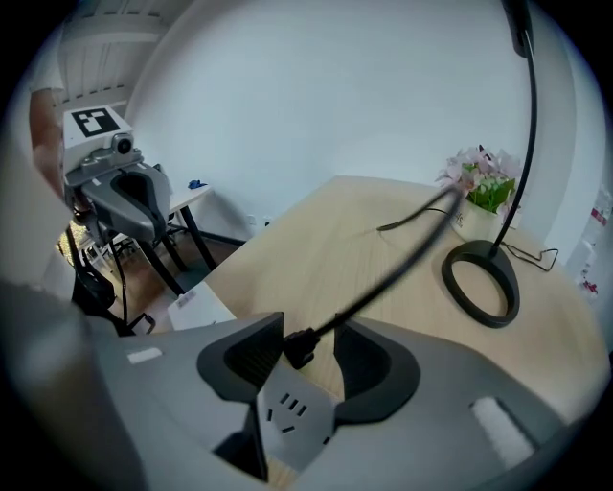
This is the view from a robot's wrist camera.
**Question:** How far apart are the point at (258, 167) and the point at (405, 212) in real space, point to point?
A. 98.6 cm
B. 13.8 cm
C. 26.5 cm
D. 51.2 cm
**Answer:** A.

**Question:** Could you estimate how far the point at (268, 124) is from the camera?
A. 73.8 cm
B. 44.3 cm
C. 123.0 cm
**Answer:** A.

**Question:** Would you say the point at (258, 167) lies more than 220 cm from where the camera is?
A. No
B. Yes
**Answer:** A.

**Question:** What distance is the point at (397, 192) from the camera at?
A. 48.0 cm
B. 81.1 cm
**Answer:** A.

